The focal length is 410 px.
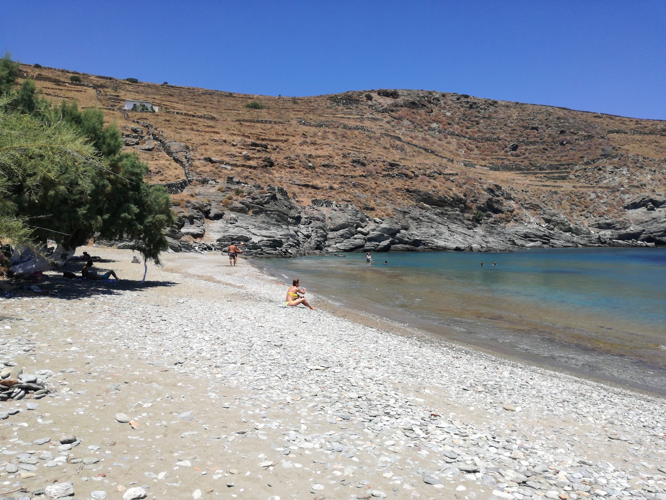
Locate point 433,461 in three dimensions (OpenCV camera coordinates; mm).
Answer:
(1366, 2860, 5617)

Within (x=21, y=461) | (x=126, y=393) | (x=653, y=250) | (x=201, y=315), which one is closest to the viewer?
(x=21, y=461)

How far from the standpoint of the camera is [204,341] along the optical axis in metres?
9.97

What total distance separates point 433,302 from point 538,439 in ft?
51.3

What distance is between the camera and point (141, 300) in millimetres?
14484

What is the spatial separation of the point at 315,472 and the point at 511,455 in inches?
118

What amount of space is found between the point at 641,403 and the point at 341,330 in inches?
311

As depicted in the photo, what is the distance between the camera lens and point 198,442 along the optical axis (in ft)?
17.6

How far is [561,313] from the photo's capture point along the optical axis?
2062cm

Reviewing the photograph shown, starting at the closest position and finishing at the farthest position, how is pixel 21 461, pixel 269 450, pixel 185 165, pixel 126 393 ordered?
1. pixel 21 461
2. pixel 269 450
3. pixel 126 393
4. pixel 185 165

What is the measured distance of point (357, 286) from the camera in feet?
89.4

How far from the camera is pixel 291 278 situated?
98.2 feet

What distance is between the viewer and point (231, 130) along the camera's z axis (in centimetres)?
7556

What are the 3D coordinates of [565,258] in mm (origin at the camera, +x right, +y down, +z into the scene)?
(30360, 1167, 54094)

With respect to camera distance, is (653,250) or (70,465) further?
(653,250)

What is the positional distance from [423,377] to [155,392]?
18.1ft

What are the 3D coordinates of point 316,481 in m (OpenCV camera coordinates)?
(-0.19, 2.71, 4.85)

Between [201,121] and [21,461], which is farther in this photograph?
[201,121]

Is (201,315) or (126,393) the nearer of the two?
(126,393)

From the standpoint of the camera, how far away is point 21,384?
5.83 metres

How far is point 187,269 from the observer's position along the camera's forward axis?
28.2m

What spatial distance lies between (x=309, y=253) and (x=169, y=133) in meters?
32.4

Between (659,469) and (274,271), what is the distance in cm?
2880
